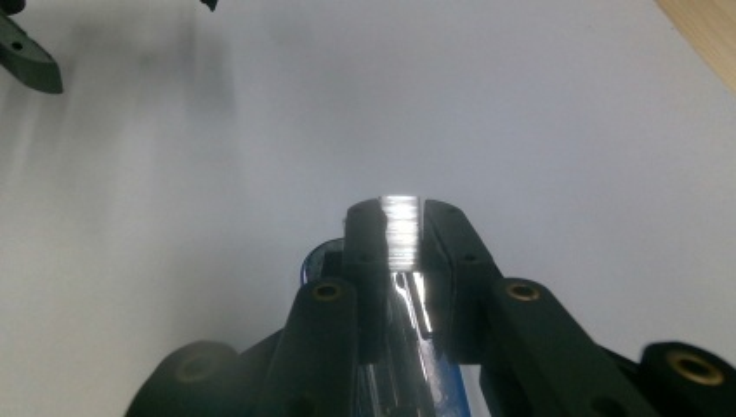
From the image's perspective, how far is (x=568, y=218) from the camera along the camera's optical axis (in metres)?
0.189

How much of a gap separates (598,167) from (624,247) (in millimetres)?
47

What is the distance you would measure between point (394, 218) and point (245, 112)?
0.164 meters

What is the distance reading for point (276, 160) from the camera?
207 millimetres

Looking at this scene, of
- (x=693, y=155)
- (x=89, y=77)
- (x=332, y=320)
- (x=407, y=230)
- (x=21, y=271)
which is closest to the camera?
(x=332, y=320)

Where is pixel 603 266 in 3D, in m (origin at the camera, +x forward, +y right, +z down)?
(0.176, 0.111, 0.028)

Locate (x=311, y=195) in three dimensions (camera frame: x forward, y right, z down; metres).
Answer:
(0.196, -0.029, -0.006)

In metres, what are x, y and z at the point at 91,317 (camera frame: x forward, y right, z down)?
(0.165, -0.122, 0.048)

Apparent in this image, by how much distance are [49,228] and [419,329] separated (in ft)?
0.653

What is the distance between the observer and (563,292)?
0.170 m

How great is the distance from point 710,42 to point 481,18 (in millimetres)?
179

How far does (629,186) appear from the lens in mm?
198

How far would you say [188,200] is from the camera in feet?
0.638

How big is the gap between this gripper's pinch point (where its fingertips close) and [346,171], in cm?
9.7

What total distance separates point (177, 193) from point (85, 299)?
6.3 centimetres

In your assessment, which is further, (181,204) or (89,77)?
(89,77)

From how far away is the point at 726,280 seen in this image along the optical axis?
0.172 metres

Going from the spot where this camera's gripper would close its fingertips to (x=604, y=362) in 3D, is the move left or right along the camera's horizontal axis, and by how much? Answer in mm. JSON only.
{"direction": "right", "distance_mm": 24}

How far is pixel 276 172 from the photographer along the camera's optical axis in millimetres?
203

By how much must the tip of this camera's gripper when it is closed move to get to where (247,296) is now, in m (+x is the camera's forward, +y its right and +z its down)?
(0.057, -0.063, 0.033)

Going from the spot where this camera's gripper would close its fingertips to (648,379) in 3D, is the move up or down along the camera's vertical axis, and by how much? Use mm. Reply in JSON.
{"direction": "down", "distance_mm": 19}

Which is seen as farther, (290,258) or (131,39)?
(131,39)

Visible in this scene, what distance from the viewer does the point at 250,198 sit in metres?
0.195

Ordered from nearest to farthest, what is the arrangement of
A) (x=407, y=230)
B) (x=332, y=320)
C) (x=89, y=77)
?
(x=332, y=320) → (x=407, y=230) → (x=89, y=77)

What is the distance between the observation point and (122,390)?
15.1 cm

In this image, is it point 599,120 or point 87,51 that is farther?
point 87,51
